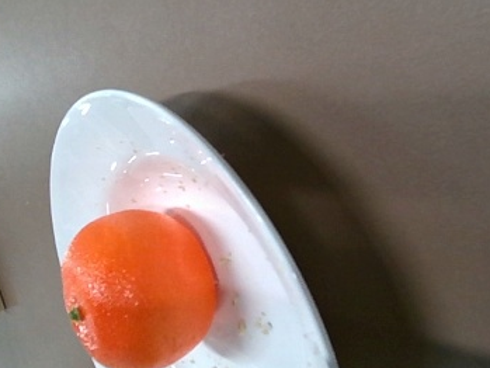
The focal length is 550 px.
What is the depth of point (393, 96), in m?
0.16
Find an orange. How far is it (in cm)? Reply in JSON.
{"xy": [139, 288], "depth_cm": 22.5}
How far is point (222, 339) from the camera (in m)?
0.27
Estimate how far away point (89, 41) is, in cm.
29.4
